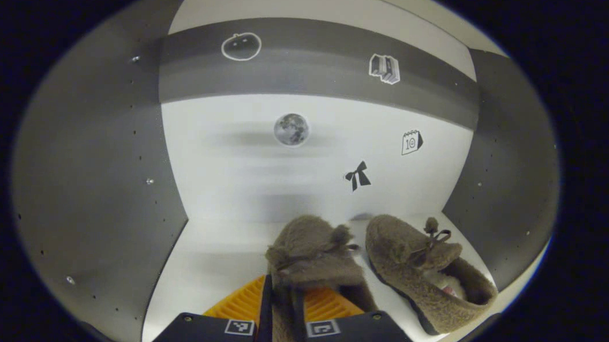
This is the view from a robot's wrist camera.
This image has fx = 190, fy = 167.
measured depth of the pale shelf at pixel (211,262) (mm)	179
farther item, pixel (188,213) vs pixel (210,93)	pixel (188,213)
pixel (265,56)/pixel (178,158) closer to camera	pixel (265,56)
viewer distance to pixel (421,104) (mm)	204
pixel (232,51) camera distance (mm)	153
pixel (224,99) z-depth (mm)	179
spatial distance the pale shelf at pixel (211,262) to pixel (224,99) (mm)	223
